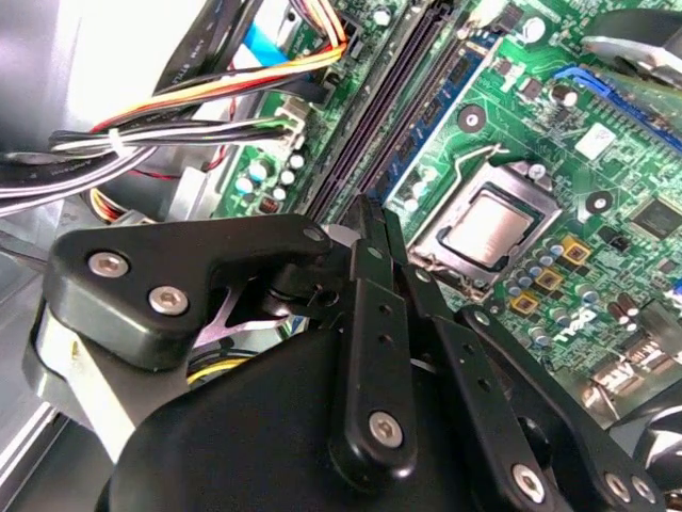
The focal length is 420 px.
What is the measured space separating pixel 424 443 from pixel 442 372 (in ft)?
0.06

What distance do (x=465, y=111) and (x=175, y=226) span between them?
13.4cm

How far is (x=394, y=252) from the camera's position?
0.14 meters

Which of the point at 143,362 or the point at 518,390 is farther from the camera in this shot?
the point at 518,390

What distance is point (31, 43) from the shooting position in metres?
0.19

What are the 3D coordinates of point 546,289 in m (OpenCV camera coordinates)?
(0.109, 0.020, 0.222)

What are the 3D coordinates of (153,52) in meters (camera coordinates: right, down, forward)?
(-0.084, -0.090, 0.189)

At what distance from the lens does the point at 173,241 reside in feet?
0.29

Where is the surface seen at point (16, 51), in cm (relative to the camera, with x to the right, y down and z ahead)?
(-14.9, -9.3, 19.3)

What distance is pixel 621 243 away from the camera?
19.6 centimetres

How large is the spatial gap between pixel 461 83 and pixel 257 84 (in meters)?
0.09

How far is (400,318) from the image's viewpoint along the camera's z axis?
95 mm

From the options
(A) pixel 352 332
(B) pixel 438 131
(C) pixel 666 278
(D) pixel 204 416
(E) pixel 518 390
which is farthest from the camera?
(C) pixel 666 278

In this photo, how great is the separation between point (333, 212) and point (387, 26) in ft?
0.28

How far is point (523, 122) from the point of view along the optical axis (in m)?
0.18

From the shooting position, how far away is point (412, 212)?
20.3cm

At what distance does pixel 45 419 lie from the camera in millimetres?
169

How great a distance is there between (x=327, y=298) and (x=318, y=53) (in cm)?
8.2

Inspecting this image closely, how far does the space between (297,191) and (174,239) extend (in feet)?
0.35

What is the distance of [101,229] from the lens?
0.267 ft

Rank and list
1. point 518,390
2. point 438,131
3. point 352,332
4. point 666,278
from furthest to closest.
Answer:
point 666,278, point 438,131, point 518,390, point 352,332

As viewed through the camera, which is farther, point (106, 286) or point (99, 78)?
point (99, 78)
